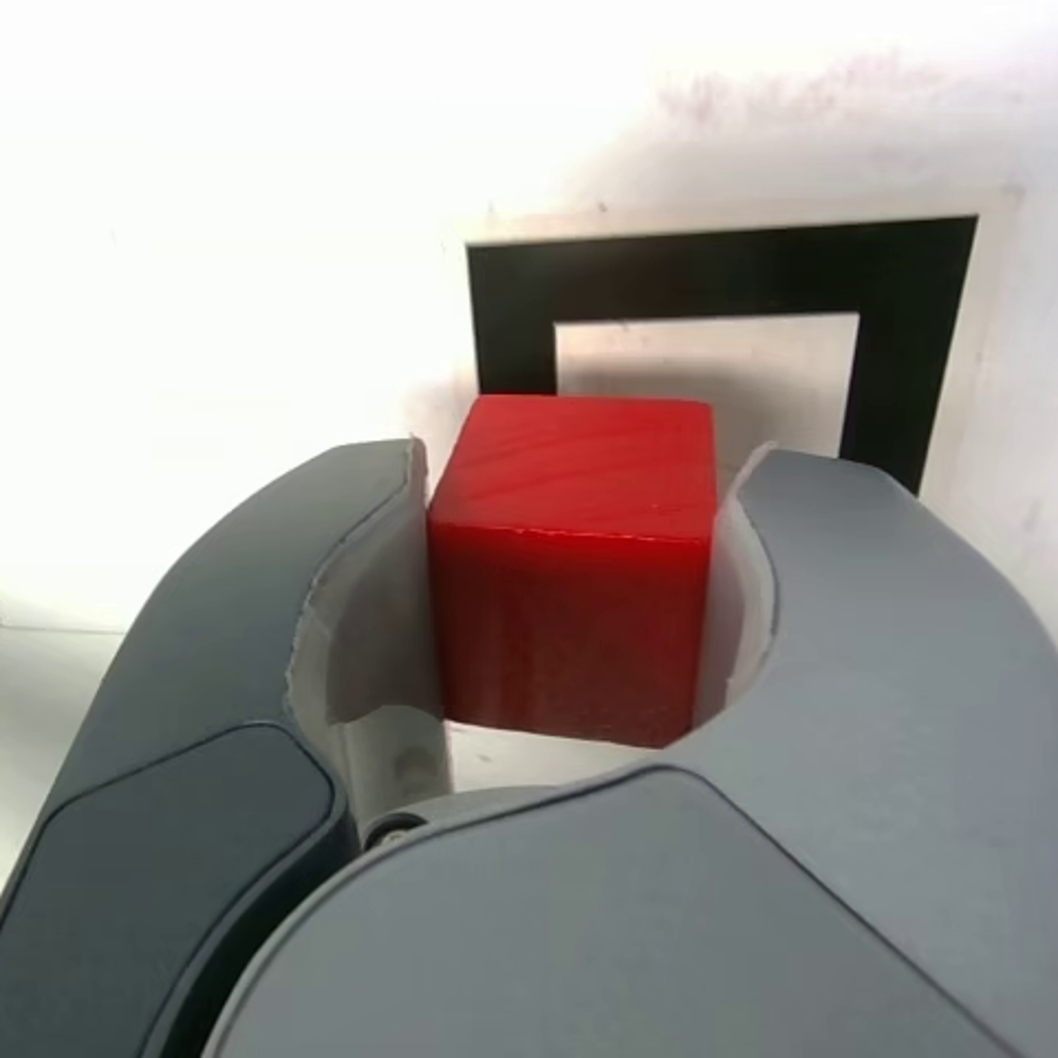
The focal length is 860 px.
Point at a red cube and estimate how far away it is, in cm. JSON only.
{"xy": [589, 463], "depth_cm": 13.0}
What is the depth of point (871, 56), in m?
0.151
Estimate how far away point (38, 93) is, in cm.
18.2
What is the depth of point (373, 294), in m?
0.191
